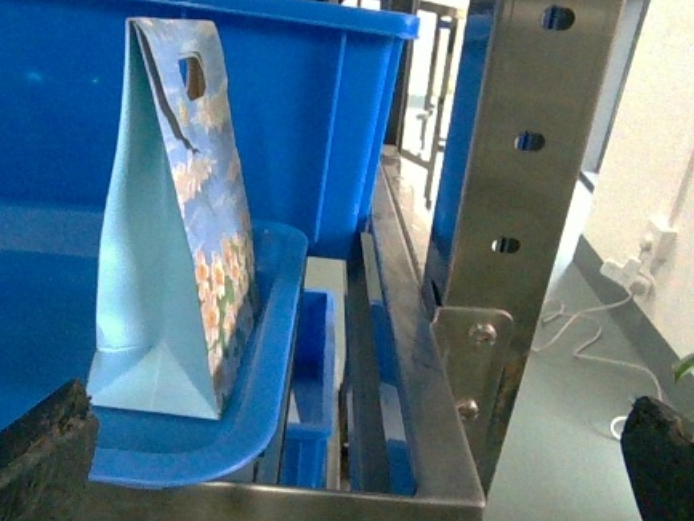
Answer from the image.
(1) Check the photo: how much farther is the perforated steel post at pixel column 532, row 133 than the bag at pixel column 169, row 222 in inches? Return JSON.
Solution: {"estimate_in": 1.5}
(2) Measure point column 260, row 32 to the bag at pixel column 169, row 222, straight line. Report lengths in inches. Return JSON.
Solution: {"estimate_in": 7.5}
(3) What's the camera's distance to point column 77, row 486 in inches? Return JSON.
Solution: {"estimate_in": 3.6}
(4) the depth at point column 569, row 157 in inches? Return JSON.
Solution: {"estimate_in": 10.9}
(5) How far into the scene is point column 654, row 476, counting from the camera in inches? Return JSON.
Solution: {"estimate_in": 3.7}
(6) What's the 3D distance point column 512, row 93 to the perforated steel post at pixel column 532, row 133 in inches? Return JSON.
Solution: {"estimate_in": 0.8}
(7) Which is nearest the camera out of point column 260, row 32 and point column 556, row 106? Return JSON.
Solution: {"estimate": "point column 556, row 106"}
